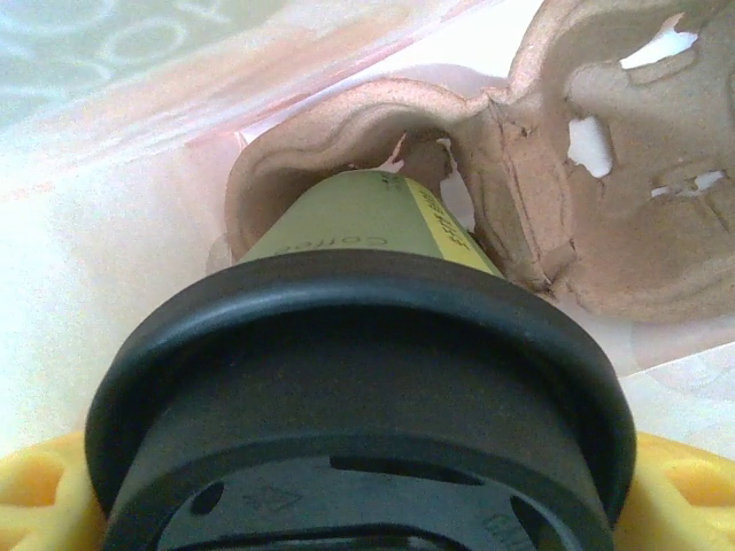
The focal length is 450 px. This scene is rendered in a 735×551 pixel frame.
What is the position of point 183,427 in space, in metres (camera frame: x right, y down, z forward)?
(-0.023, 0.019, 0.053)

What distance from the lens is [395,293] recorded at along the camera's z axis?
0.054 metres

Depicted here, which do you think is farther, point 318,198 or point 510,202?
point 510,202

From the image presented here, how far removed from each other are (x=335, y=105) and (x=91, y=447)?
118 mm

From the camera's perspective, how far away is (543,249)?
15.0cm

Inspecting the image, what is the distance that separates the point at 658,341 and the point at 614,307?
26 mm

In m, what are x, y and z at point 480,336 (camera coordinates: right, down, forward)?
(0.014, 0.009, 0.059)

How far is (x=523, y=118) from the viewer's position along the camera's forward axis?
0.142 meters

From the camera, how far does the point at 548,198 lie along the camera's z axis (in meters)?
0.148

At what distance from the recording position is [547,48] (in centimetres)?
13.5

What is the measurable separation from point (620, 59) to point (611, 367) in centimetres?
11.8

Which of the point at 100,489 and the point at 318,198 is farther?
the point at 318,198

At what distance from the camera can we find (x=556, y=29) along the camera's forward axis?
0.437 ft

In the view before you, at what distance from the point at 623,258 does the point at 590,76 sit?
61 millimetres

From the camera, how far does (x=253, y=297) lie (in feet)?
0.183

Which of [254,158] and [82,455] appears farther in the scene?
[254,158]

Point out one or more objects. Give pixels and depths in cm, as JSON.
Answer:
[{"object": "takeout coffee", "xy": [356, 231], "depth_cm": 7.9}, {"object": "moulded pulp carrier", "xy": [597, 172], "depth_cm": 15.2}]

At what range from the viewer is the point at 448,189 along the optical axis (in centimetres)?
15.7
